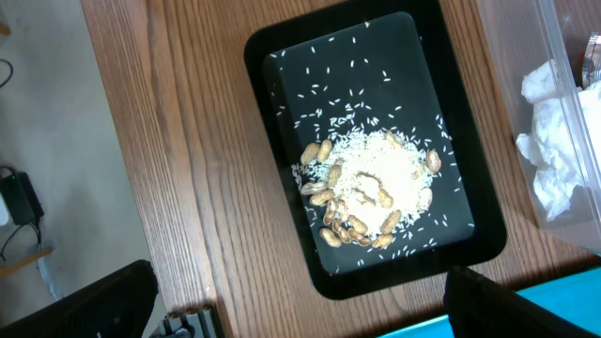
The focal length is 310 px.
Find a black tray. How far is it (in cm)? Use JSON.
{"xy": [404, 43], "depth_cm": 31.7}
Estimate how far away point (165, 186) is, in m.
0.341
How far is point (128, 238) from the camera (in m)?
1.158
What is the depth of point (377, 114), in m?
0.320
